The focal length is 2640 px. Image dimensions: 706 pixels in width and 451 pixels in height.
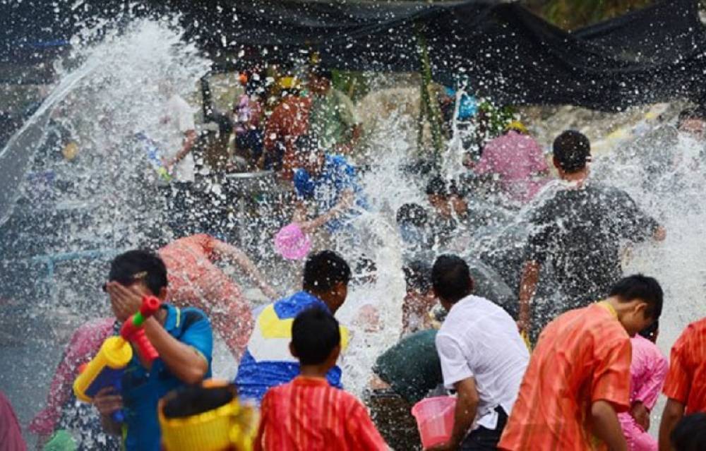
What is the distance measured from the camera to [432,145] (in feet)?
83.7

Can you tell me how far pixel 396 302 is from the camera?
709 inches

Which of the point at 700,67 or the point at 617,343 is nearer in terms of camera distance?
the point at 617,343

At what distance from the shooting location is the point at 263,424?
8.63 metres

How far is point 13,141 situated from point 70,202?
59.6 inches

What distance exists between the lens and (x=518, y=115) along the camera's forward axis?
1298 inches

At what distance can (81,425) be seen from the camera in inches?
476

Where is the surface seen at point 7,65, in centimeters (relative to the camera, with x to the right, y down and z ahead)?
(-276, -128, 2114)

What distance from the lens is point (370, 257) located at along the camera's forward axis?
19.5 meters

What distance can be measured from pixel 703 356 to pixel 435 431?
1.73m

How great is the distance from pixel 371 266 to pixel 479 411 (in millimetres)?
8412

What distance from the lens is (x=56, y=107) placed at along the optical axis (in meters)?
20.9

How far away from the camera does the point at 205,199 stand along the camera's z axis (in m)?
24.2

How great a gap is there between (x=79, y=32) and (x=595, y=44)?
19.4 ft

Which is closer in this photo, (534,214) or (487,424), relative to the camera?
(487,424)

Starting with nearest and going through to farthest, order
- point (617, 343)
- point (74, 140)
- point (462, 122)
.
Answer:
point (617, 343), point (74, 140), point (462, 122)

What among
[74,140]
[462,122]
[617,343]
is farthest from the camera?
[462,122]

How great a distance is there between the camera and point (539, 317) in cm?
1418

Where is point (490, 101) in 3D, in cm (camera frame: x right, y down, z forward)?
(129, -116, 2477)

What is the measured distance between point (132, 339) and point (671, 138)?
41.6 feet

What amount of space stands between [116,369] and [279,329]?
1.40m

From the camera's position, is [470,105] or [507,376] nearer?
[507,376]

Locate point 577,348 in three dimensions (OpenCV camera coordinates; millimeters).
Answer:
(797, 435, 9367)
